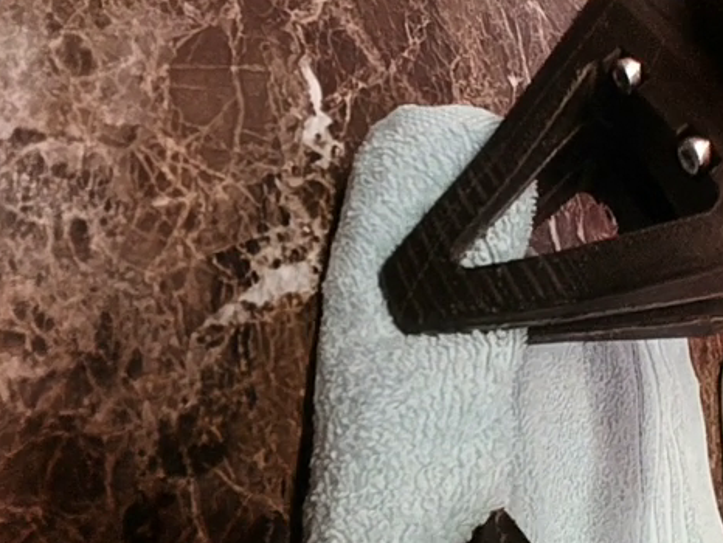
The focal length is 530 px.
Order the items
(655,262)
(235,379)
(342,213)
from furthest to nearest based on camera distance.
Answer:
(342,213) > (235,379) > (655,262)

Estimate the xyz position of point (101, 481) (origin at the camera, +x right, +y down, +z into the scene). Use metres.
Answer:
(-0.045, 0.036, 0.080)

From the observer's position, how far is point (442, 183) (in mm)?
116

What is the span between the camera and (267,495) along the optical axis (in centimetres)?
9.9

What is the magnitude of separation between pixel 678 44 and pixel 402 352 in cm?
8.0

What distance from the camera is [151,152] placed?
10.2 cm

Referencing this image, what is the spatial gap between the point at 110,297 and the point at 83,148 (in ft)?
0.098

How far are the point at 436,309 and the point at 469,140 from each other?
46 mm

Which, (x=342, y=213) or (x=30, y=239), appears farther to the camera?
(x=342, y=213)

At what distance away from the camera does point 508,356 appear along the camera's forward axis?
102mm

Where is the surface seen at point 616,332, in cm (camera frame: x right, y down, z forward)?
(5.8, 1.4, 11.0)

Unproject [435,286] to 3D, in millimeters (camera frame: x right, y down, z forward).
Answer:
(13, 3, 96)

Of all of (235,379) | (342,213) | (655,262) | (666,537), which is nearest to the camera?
(655,262)

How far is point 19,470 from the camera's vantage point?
0.234 ft

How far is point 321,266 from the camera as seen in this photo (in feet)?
0.403

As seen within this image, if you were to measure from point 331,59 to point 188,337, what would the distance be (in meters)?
0.088

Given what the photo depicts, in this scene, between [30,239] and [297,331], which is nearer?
[30,239]

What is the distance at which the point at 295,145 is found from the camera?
5.00 inches

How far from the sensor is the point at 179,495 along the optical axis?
88 mm

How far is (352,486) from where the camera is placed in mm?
87

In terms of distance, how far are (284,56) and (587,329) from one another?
10.1 centimetres

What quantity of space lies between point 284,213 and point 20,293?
0.198ft

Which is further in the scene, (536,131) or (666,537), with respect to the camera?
(666,537)
